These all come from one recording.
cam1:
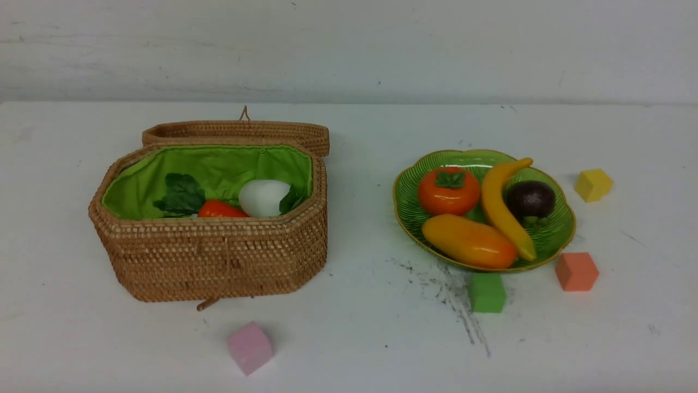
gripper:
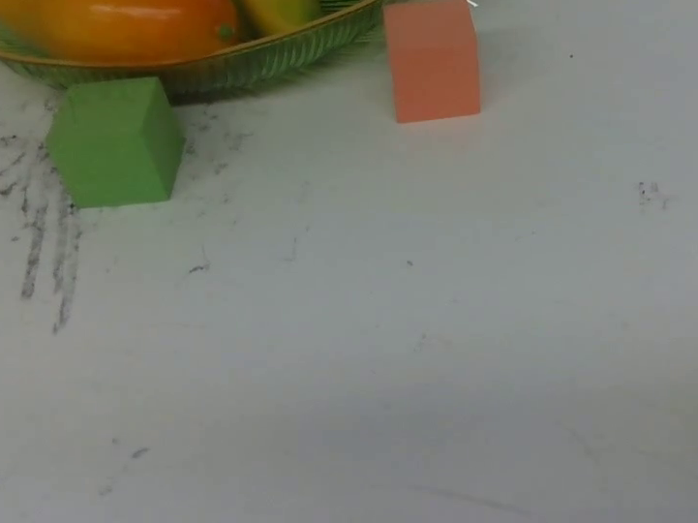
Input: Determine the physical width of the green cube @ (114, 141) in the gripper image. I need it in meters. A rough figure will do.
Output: 0.05
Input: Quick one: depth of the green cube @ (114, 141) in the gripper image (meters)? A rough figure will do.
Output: 0.31
